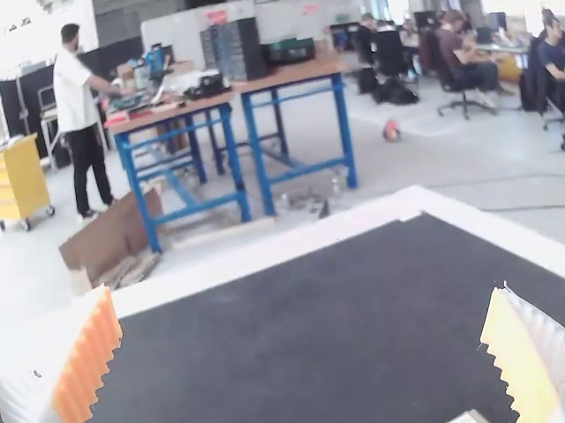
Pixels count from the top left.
Can you tell how far the spot at (543, 174) is from the camera? (in m) Roughly is fine.
Answer: 3.4 metres
At what distance from the camera does the spot at (359, 166) appear? (in m) Roughly is fine.
Answer: 4.2 metres
What depth would a depth sensor at the camera report for the spot at (99, 253)? (in m) Roughly is fine.
Answer: 2.8 metres
quick check: the spot at (84, 274) or the spot at (498, 96) closer to cam?
Answer: the spot at (84, 274)
Tell me how far it is between the spot at (84, 274) and the spot at (359, 166). (in m) Roughly is fine.
Answer: 2.5 metres
What's the distance between the spot at (546, 122) and the spot at (419, 149)? (in m) Roughly is fine.
Answer: 1.7 metres
